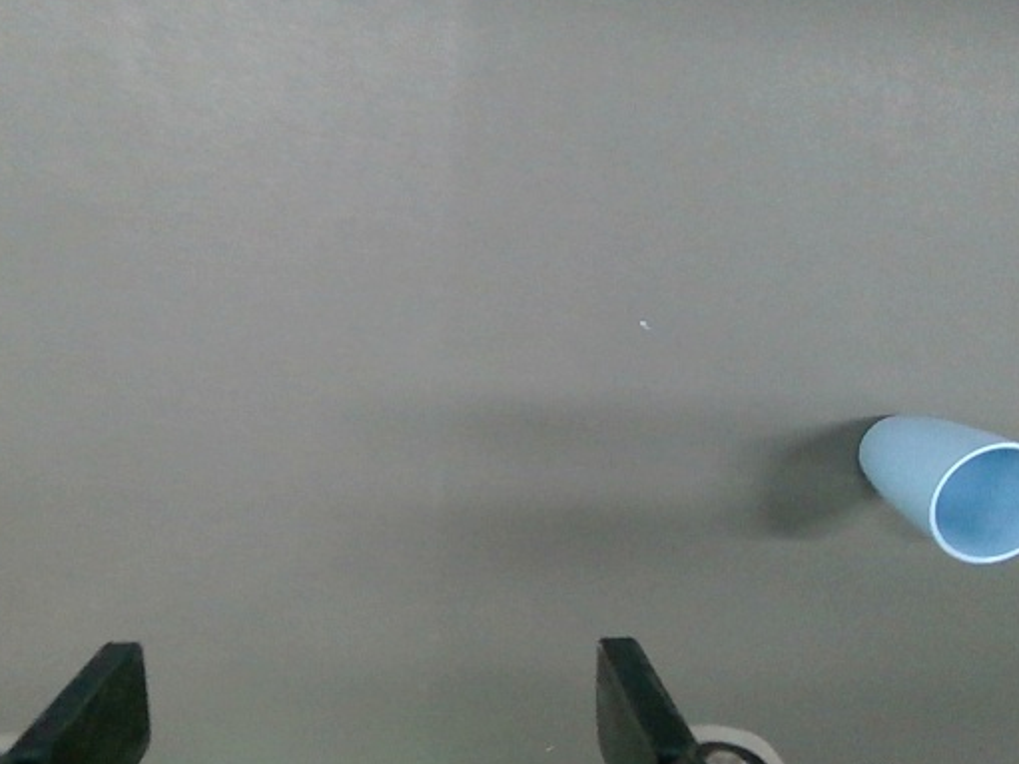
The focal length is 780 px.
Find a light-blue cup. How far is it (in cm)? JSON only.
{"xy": [978, 489], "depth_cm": 51.4}
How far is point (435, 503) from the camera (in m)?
0.562
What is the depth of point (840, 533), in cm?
57.5
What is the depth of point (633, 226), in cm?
51.6
